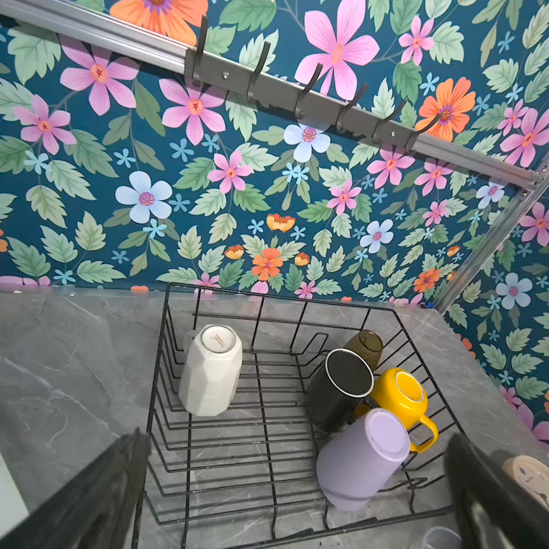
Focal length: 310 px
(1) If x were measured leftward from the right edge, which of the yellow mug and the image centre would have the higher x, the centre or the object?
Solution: the centre
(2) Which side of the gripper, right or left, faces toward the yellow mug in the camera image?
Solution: right
